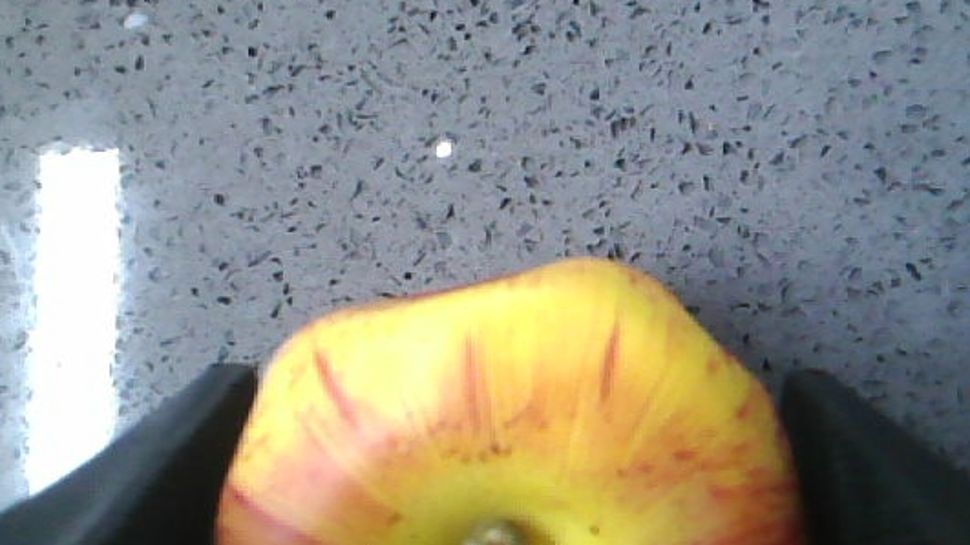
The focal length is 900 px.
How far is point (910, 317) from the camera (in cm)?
15.3
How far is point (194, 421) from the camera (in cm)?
9.9
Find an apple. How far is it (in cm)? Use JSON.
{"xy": [512, 474], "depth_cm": 9.3}
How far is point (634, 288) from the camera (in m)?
0.096
